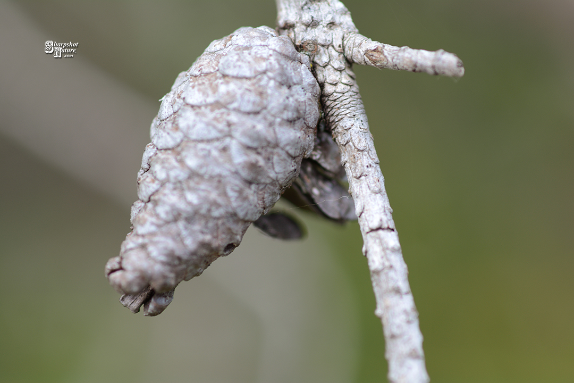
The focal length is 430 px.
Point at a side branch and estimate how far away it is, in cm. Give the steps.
Location: (401, 57)
Opposite edges: (343, 46), (464, 68)
Size in the image = sqrt((464 - 343)**2 + (68 - 46)**2) = 123 px
Real size ~ 2.3 cm
Distance = focal length * real size / size in the image = 430 * 2.3 / 123 = 8.0 cm
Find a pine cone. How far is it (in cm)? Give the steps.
Location: (216, 159)
Opposite edges: (133, 309), (287, 38)
Size in the image = sqrt((287 - 133)**2 + (309 - 38)**2) = 312 px
Real size ~ 6.1 cm
Distance = focal length * real size / size in the image = 430 * 6.1 / 312 = 8.4 cm
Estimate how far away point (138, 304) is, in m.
0.088
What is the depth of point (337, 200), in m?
0.111
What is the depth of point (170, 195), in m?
0.082
